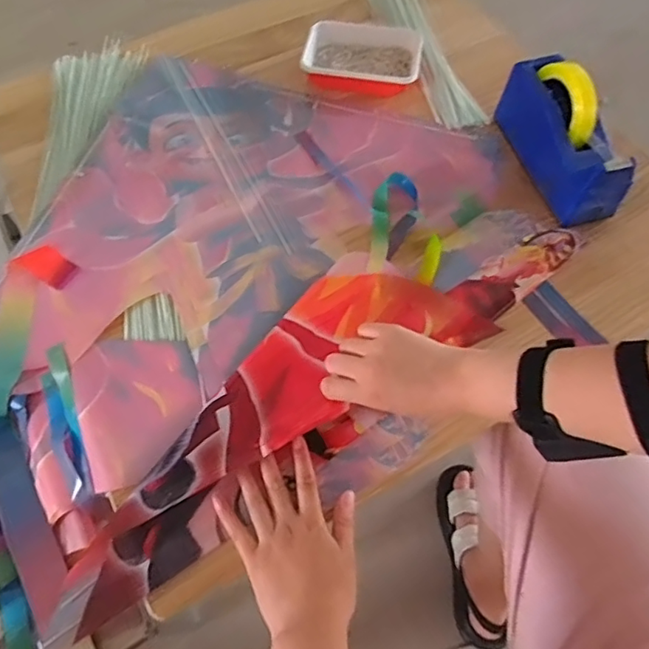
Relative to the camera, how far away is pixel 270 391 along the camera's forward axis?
1.869 ft

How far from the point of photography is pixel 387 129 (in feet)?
2.475

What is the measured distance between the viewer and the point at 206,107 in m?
0.765

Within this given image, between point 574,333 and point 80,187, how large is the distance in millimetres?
611

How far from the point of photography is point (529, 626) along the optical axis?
53.1cm

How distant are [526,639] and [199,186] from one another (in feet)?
1.910

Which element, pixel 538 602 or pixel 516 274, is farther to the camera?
pixel 516 274

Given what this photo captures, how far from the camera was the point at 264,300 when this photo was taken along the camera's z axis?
616 mm

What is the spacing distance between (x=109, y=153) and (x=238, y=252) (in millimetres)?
238

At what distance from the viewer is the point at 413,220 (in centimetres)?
66.2

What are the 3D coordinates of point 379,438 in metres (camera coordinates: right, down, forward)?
(0.054, 0.112, 0.566)

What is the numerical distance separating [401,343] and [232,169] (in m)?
0.350

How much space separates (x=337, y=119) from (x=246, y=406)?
0.433 metres

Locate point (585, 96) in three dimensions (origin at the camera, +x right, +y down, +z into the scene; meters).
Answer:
(0.297, -0.262, 0.626)

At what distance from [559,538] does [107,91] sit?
2.559 feet

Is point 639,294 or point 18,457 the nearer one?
point 18,457

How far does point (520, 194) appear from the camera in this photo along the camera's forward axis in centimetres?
71.3

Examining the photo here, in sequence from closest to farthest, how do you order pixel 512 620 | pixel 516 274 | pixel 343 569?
pixel 343 569, pixel 512 620, pixel 516 274

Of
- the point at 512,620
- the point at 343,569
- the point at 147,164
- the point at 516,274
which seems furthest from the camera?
the point at 147,164

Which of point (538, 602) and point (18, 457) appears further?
point (18, 457)

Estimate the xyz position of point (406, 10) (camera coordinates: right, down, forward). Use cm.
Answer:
(13.3, -50.8, 85.7)

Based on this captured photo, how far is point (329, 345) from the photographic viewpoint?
59.7 cm

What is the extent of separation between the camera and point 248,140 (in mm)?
741
